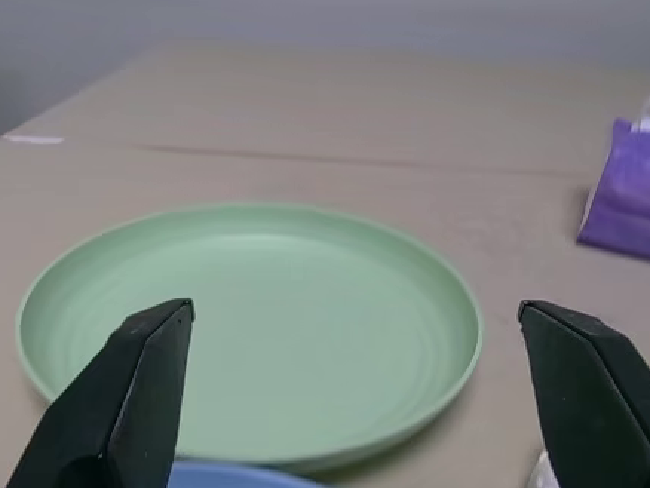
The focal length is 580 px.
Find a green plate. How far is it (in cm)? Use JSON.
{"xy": [337, 335], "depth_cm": 25.7}
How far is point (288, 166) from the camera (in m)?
0.469
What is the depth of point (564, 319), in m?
0.106
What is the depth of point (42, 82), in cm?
138.7
